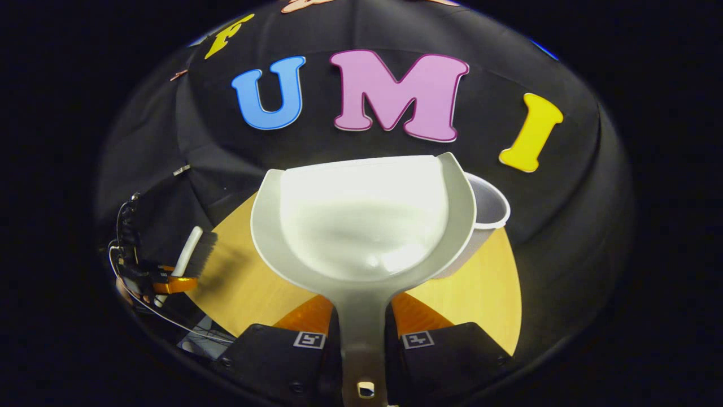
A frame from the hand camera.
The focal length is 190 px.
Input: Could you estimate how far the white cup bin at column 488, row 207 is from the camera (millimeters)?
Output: 348 mm.
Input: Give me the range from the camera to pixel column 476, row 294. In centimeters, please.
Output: 35.2 cm.
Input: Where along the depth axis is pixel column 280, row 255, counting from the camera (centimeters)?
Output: 13.9 cm.
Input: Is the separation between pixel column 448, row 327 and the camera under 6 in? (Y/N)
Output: Y.
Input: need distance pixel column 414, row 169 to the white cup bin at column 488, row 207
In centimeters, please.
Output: 30.0 cm.
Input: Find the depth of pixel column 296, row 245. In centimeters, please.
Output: 16.1 cm.
